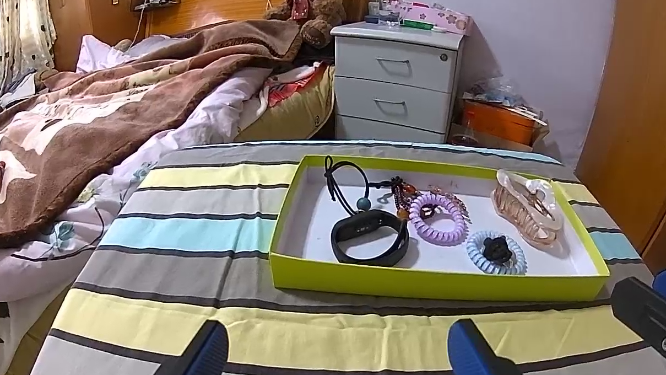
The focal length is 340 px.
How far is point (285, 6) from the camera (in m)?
1.094
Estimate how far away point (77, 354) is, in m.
0.189
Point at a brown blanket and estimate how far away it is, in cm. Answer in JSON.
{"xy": [61, 138], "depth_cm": 57.3}
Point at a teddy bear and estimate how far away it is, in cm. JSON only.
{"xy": [312, 4], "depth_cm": 100.0}
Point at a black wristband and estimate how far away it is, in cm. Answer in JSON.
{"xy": [364, 223], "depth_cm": 28.5}
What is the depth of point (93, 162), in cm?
50.6
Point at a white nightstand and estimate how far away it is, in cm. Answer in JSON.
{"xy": [395, 75], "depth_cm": 96.9}
